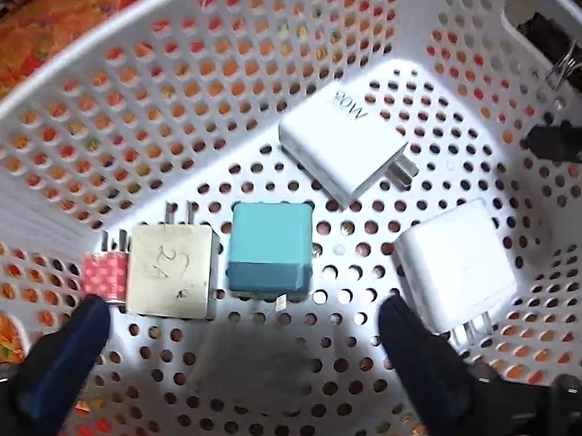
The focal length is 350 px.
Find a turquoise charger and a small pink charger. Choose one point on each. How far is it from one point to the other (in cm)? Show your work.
Turquoise charger: pixel (269, 259), depth ≈ 17.1 cm
Small pink charger: pixel (105, 277), depth ≈ 18.2 cm
Difference in the image plane ≈ 9.0 cm
Depth difference = 18.2 - 17.1 = 1.1 cm
Distance = √(difference in the image plane² + depth difference²) = √(9.0² + 1.1²) = 9.1 cm
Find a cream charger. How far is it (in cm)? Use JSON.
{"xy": [171, 270], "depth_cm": 18.0}
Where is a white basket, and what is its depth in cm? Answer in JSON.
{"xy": [178, 16], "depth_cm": 13.6}
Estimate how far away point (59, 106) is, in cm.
14.0
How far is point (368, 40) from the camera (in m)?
0.21
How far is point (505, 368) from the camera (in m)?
0.11
